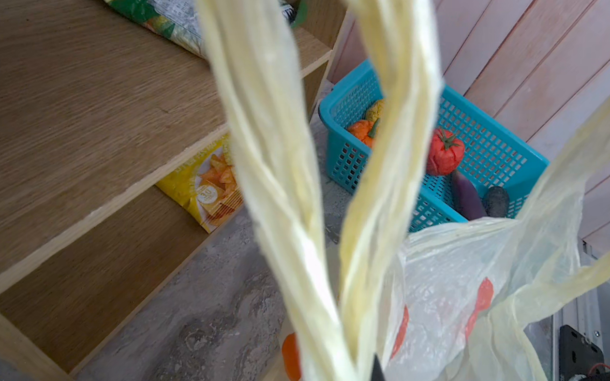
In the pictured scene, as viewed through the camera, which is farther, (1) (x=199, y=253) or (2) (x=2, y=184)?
(1) (x=199, y=253)

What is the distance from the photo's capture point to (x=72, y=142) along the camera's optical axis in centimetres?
20.1

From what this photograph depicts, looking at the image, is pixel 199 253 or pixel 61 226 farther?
pixel 199 253

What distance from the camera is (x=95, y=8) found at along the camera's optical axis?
0.265 m

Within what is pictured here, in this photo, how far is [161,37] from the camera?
0.882 feet

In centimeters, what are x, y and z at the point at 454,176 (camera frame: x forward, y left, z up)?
(52.3, -25.8, 2.2)

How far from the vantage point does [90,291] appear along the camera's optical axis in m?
0.304

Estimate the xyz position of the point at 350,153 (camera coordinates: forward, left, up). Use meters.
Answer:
(0.407, -0.060, 0.043)

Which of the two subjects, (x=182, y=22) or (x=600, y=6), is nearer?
(x=182, y=22)

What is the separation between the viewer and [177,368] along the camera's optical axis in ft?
0.999

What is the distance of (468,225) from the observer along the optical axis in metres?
0.172

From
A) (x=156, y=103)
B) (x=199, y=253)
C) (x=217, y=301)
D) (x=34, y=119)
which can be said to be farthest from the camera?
(x=199, y=253)

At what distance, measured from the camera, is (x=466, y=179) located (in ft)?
1.664

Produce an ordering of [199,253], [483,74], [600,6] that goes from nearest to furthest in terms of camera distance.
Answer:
[199,253] < [600,6] < [483,74]

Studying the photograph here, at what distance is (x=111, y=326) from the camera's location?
293 millimetres

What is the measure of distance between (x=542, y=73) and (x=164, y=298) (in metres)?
0.599

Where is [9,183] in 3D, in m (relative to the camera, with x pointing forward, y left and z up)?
(0.181, 0.137, 0.003)

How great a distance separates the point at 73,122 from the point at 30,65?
0.048 meters

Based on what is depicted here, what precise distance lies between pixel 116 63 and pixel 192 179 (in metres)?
0.141

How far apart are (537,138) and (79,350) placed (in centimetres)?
66.7

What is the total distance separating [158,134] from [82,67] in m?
0.065

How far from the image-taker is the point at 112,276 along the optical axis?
314 millimetres

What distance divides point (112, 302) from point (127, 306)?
0.038 ft
